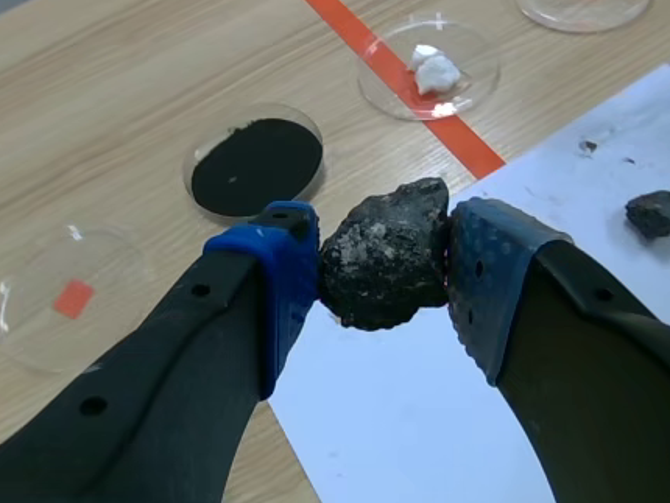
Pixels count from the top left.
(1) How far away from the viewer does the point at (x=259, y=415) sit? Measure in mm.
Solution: Close to 303 mm.
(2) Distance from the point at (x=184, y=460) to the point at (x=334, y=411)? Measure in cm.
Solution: Best guess: 21.8 cm.
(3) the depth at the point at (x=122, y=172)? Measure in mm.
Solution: Close to 402 mm.
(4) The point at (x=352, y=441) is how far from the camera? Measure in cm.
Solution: Roughly 29.0 cm from the viewpoint.
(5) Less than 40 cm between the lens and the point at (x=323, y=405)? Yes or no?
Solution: yes
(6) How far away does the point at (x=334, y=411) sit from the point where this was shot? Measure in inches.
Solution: Somewhere near 11.8 in.
